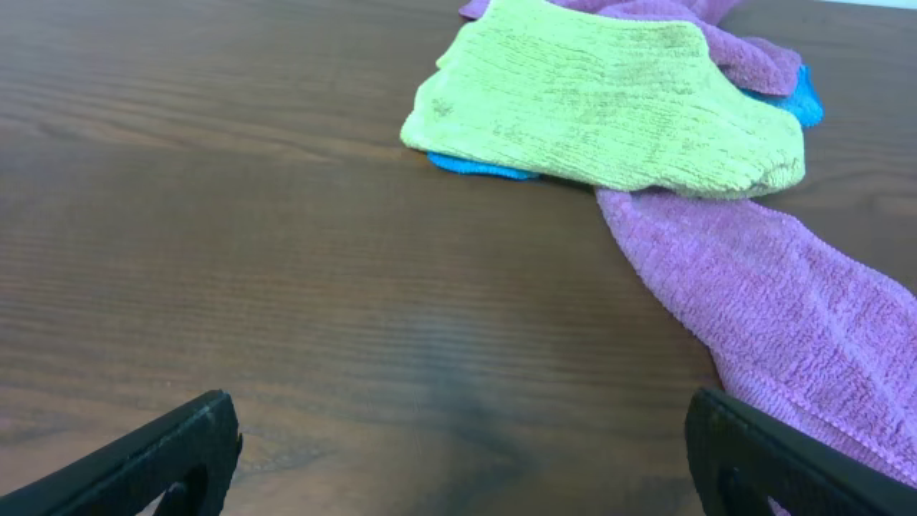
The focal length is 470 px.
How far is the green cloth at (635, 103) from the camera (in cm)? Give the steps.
Actual size ~ 25.0 cm
Edges: (436, 73), (800, 128)
Size in pixels = sqrt((800 - 436)**2 + (128 - 73)**2) = 368 px
Depth = focal length * actual size / size in pixels = 470 * 25.0 / 368 = 31.9 cm
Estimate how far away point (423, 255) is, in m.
0.266
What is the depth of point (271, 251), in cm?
26.0
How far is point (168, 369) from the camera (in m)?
0.214
